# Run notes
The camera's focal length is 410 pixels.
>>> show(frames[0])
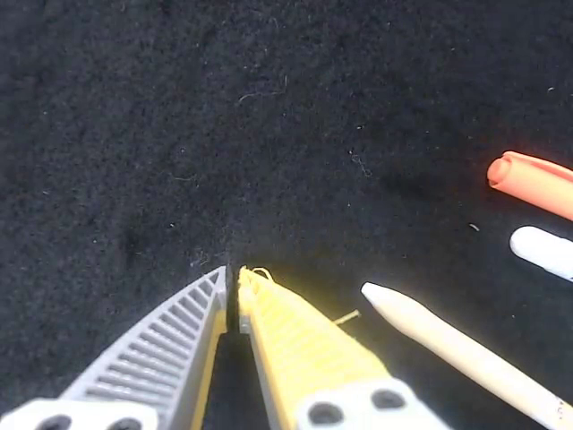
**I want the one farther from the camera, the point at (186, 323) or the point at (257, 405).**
The point at (257, 405)

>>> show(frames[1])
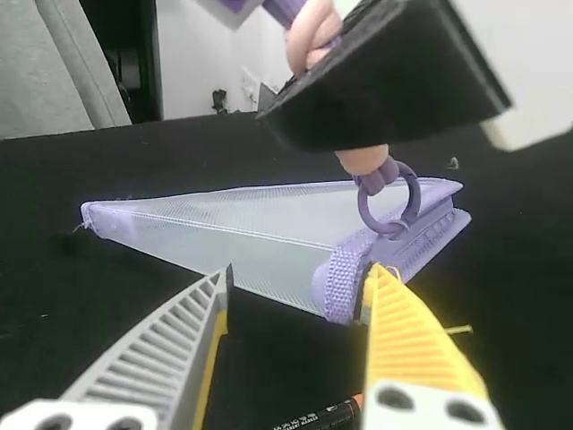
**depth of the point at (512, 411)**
230 millimetres

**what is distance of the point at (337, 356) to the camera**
248 millimetres

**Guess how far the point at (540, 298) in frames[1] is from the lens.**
302 millimetres

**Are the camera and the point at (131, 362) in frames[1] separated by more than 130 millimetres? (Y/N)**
N

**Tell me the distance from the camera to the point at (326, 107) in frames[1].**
90 millimetres

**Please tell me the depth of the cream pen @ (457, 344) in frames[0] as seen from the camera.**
124 millimetres

